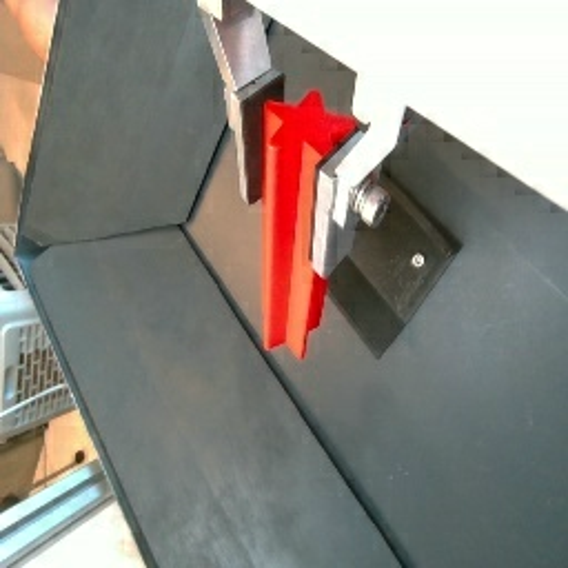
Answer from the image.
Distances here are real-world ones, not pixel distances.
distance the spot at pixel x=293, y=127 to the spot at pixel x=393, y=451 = 32.6 centimetres.
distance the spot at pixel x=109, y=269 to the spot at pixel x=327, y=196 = 46.3 centimetres.
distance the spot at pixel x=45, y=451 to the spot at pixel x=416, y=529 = 276.2 centimetres.
